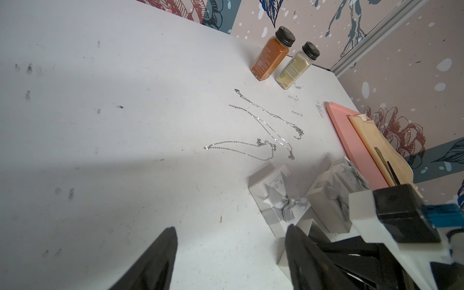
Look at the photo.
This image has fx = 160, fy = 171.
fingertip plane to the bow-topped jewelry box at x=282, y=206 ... 105 mm
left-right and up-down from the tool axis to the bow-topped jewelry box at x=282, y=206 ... right: 74 mm / down: 92 mm
